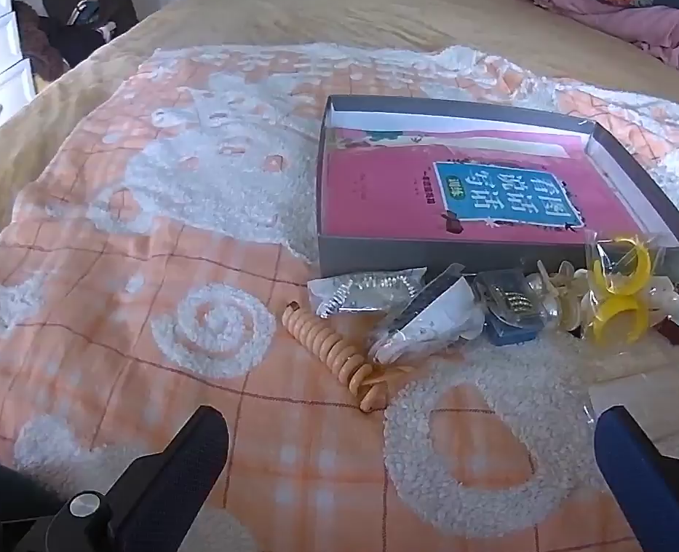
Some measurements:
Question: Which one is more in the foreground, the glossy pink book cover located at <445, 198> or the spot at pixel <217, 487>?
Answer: spot at pixel <217, 487>

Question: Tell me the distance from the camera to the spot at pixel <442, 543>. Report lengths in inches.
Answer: 7

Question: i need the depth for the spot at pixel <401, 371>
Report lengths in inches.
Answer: 9

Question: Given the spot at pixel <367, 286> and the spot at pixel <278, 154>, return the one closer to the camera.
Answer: spot at pixel <367, 286>

